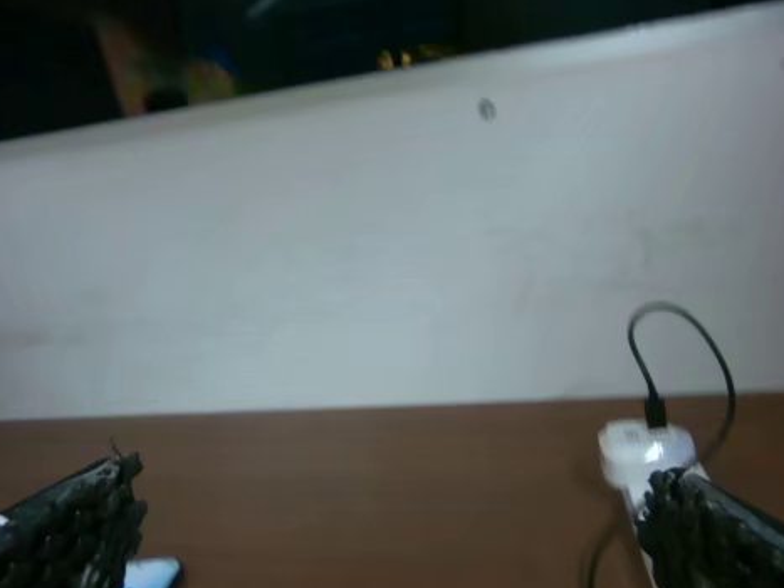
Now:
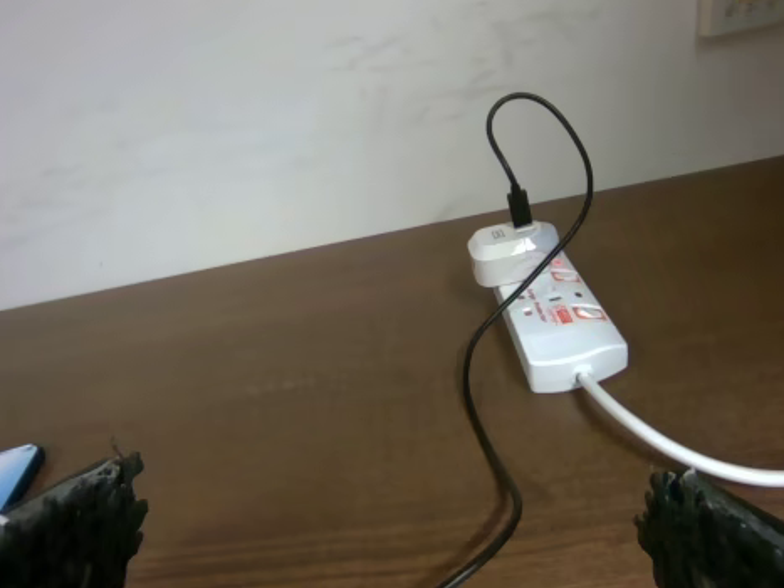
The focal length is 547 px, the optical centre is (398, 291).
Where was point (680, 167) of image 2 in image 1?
out of view
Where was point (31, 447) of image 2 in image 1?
[173, 562]
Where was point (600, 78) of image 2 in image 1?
[741, 287]
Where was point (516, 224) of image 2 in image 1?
[650, 426]
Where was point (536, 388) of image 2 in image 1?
out of view
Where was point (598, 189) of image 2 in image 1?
[733, 391]
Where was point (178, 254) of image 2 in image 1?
[316, 390]
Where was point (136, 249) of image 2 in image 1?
[281, 380]
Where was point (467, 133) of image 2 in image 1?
[605, 322]
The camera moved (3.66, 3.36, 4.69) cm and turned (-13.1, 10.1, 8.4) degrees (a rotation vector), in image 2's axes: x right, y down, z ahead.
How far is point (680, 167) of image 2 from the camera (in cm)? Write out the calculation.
In image 1: out of view, so can't triangulate
Depth: about 60.0 cm
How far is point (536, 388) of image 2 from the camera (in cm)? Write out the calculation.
In image 1: out of view, so can't triangulate
Depth: about 34.9 cm
